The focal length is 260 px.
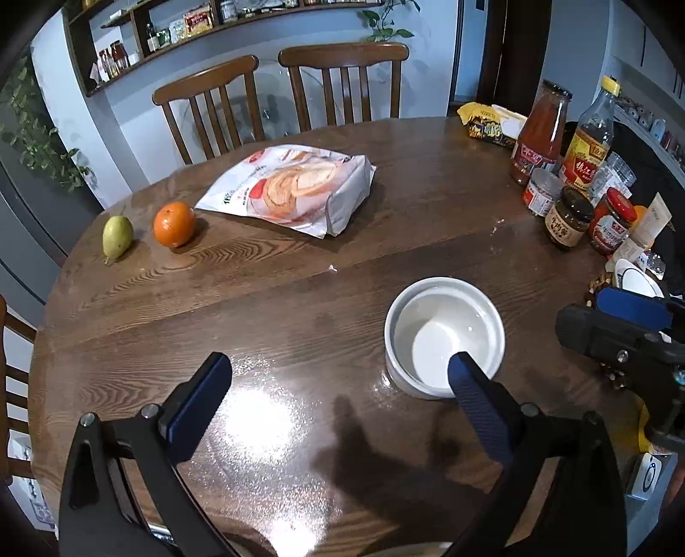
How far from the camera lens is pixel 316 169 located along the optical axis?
268 millimetres

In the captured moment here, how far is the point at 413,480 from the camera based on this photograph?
0.509 ft

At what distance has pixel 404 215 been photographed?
301mm

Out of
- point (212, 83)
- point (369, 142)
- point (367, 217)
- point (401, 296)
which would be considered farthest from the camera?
point (212, 83)

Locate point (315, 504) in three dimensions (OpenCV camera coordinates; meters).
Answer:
(-0.022, 0.172, 0.147)

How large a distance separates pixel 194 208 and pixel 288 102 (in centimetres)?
97.9

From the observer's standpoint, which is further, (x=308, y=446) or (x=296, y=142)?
(x=296, y=142)

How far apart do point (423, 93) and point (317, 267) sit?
1351mm

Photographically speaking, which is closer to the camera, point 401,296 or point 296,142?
point 401,296

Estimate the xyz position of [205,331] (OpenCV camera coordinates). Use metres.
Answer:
(-0.138, 0.050, 0.233)

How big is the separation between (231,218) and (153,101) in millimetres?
876

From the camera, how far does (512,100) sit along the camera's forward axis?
6.738 ft

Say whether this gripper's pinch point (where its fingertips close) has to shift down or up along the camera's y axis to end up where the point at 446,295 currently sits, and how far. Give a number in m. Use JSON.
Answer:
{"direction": "up", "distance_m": 0.024}

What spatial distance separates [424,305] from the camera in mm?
186

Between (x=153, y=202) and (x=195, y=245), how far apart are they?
19.5 centimetres

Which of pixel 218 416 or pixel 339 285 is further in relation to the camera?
pixel 339 285

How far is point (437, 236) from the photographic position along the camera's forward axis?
0.923 ft

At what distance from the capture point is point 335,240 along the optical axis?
0.285 meters

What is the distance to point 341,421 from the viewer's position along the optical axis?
18.6 cm

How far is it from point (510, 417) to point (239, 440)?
202 millimetres

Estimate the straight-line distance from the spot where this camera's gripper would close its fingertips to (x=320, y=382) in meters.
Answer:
0.090

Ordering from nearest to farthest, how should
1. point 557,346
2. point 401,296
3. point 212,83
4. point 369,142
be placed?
point 401,296
point 557,346
point 369,142
point 212,83

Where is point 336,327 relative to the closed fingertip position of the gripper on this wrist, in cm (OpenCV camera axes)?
(-0.7, 0.6, 10.0)

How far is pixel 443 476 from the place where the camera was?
0.154 metres

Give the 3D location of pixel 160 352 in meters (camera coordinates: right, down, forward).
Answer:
(-0.194, 0.075, 0.220)

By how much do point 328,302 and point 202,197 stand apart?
0.902 feet

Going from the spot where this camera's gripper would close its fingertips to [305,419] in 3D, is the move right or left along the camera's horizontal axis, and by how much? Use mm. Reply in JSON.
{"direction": "left", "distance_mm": 31}
